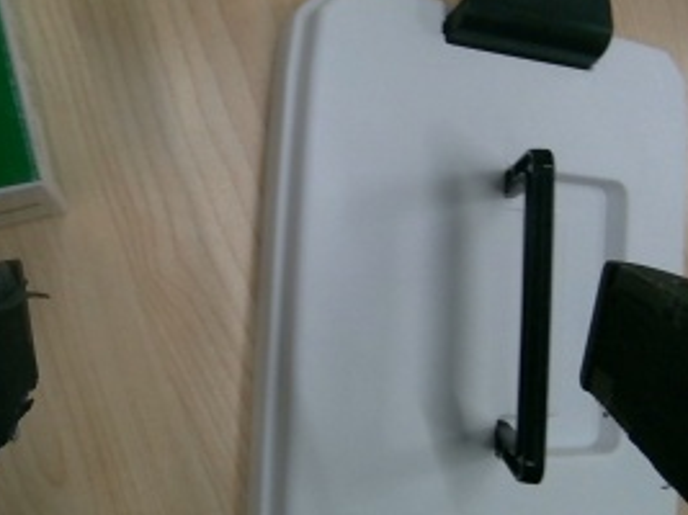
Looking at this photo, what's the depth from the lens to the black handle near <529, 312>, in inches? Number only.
7.2

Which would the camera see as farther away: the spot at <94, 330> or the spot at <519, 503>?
spot at <519, 503>

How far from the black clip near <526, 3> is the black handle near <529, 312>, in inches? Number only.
4.6

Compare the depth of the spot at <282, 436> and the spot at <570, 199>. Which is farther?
spot at <570, 199>

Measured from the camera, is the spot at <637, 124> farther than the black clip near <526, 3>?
Yes

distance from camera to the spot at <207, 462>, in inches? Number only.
8.0

